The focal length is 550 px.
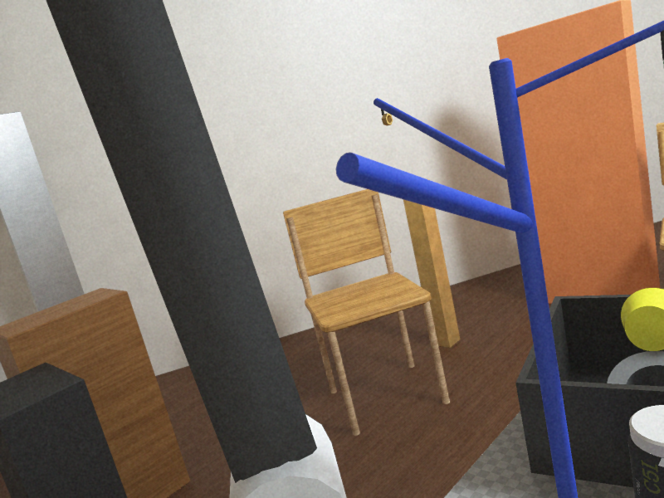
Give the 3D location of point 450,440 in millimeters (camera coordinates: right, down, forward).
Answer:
(417, 675, 1936)

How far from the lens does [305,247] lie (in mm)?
2335

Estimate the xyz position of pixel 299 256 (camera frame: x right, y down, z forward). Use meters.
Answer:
(-0.139, 0.033, 2.323)

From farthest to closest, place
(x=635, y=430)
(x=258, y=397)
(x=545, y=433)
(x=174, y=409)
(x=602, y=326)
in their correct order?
1. (x=174, y=409)
2. (x=602, y=326)
3. (x=545, y=433)
4. (x=635, y=430)
5. (x=258, y=397)

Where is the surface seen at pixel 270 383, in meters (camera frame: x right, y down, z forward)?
(-0.040, 0.089, 0.361)

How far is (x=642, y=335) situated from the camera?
25.92 inches

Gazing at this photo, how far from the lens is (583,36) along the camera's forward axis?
7.699 ft

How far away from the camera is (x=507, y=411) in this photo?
2.025 metres

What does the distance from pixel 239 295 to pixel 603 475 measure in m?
0.496

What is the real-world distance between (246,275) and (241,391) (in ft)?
0.244

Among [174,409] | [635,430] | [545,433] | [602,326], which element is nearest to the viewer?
[635,430]

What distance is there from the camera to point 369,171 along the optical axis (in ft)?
0.722

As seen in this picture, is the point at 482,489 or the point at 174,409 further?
the point at 174,409

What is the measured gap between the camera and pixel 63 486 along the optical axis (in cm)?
140.7

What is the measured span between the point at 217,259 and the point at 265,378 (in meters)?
0.085

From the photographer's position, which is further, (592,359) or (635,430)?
(592,359)

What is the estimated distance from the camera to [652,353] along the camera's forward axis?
0.655m

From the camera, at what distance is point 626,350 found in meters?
0.799

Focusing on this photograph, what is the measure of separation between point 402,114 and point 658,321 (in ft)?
1.408

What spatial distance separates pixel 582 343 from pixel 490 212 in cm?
62.5

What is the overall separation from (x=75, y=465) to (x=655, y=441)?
4.614 feet

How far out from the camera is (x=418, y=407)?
2.193m

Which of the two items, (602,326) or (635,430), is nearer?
(635,430)
